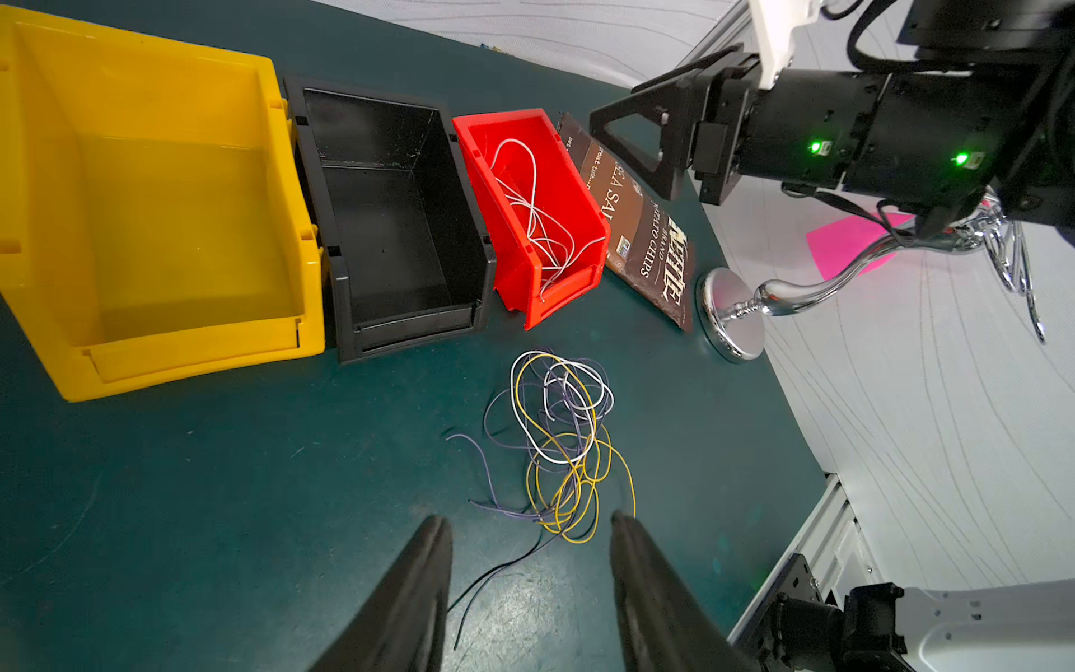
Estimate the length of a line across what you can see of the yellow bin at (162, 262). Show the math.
Physical span ≈ 18.4 cm
Edge pixels: (162, 38), (162, 382)
Span in the image = 382 - 38 = 344 px
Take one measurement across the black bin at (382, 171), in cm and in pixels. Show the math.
Physical span ≈ 11.9 cm
Edge pixels: (314, 220), (470, 186)
Span in the image = √((470 - 314)² + (220 - 186)²) = 160 px
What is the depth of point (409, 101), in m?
0.297
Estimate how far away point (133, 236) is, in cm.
24.2
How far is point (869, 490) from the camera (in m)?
0.615
